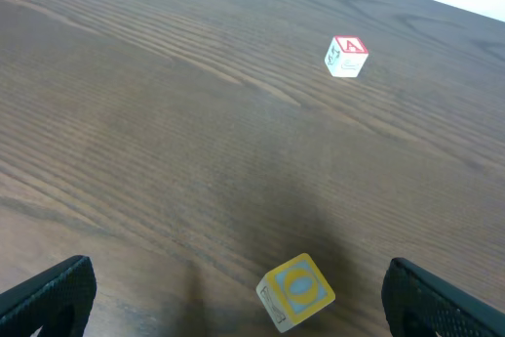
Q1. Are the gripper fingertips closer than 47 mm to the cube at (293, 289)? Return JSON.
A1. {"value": false}

